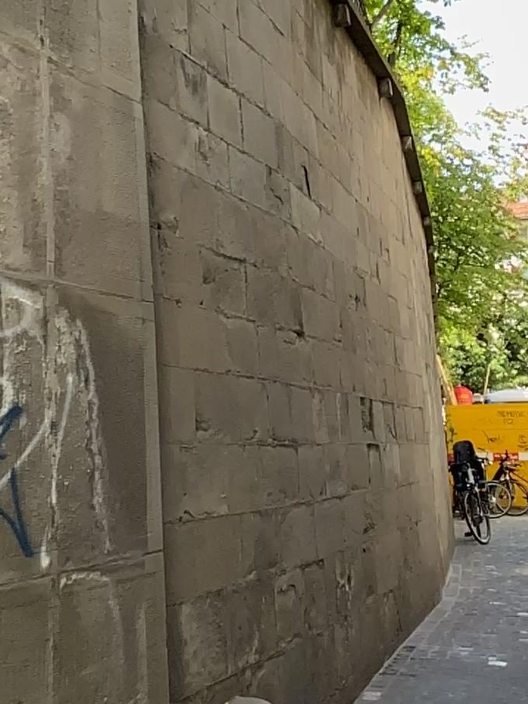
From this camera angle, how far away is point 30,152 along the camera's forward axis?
3.86 m

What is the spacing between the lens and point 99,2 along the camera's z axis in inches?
170

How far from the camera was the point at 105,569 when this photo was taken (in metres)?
4.16

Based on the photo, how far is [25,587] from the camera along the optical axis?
3.71m

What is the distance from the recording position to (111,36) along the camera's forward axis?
437cm

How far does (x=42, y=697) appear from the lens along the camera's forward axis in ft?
12.3

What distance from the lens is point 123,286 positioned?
4368 millimetres
